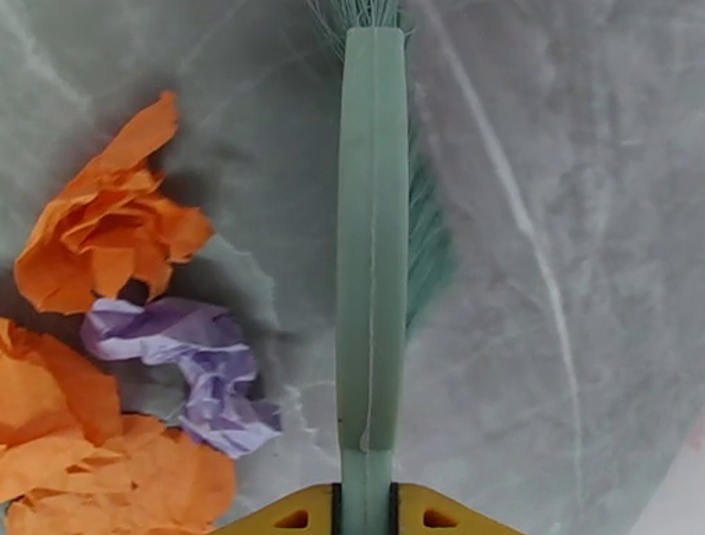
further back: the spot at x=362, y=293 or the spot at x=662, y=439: spot at x=662, y=439
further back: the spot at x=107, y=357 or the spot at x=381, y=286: spot at x=107, y=357
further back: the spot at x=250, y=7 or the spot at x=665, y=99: spot at x=665, y=99
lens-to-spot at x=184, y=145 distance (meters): 0.154
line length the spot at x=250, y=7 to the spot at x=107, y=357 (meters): 0.104
